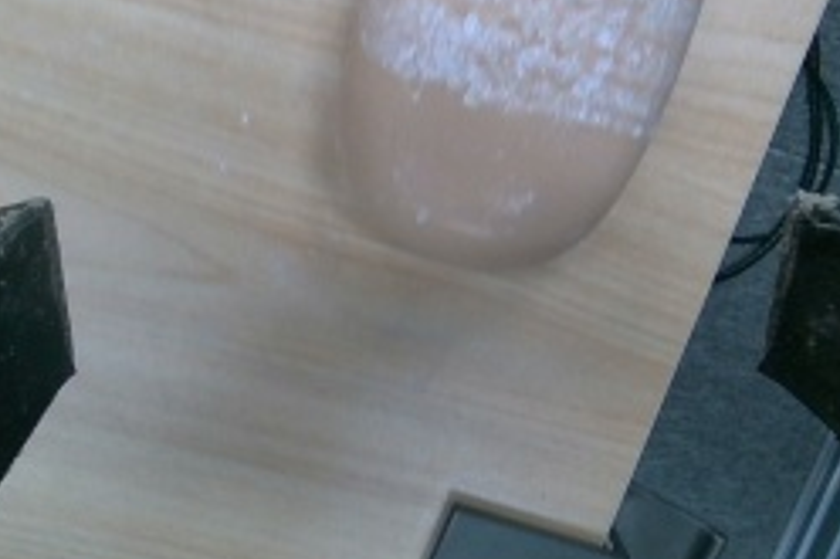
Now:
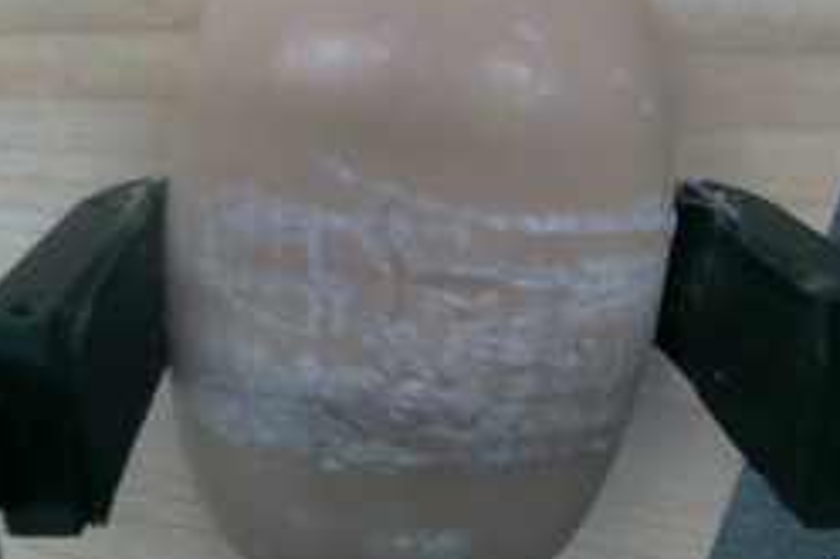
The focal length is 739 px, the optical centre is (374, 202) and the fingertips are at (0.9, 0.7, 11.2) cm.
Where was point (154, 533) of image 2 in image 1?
[290, 250]
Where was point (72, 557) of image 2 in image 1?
[222, 264]
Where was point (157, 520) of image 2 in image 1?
[296, 238]
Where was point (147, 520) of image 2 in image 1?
[289, 237]
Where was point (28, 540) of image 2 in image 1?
[192, 245]
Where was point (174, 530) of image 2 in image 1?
[307, 249]
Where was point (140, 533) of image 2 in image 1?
[280, 249]
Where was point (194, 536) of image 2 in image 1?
[321, 256]
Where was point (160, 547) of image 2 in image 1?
[293, 262]
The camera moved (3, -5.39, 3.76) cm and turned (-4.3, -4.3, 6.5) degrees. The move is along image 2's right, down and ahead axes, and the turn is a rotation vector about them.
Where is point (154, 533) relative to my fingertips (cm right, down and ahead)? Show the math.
In image 1: (290, 250)
Lens distortion: small
Corrected for the turn = (290, 250) rotated by (4.3, 4.3, -6.5) degrees = (349, 200)
Shift in y = 200 - 533 = -333 px
Pixels from centre = 200 - 202 = -2 px
Depth = (focal length * move down - pixels from centre * move ahead) / shift = (739 * (-5.39) - (-2) * 3.76) / (-333) = (-3983.21 - (-7.52)) / (-333) = -3975.69 / (-333) = 11.9 cm
Right of the camera = (x - centre x) * depth / focal length = (154 - 374) * 11.9 / 739 = -3.5 cm
Down from the camera = (y - centre y) * depth / focal length = (533 - 202) * 11.9 / 739 = 5.3 cm
Offset = (right, down, depth) - fingertips = (-3.5, 5.3, 11.9) - (0.9, 0.7, 11.2) = (-4.4, 4.6, 0.7) cm
Between the fingers? no
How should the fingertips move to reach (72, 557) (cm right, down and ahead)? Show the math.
In image 1: (222, 264)
Lens distortion: small
Corrected for the turn = (222, 264) rotated by (4.3, 4.3, -6.5) degrees = (284, 221)
Shift in y = 221 - 557 = -336 px
Pixels from centre = 221 - 202 = 19 px
Depth = (focal length * move down - pixels from centre * move ahead) / shift = (739 * (-5.39) - 19 * 3.76) / (-336) = (-3983.21 - 71.44) / (-336) = -4054.65 / (-336) = 12.1 cm
Right of the camera = (x - centre x) * depth / focal length = (72 - 374) * 12.1 / 739 = -4.9 cm
Down from the camera = (y - centre y) * depth / focal length = (557 - 202) * 12.1 / 739 = 5.8 cm
Offset = (right, down, depth) - fingertips = (-4.9, 5.8, 12.1) - (0.9, 0.7, 11.2) = (-5.8, 5.1, 0.9) cm
Between the fingers? no
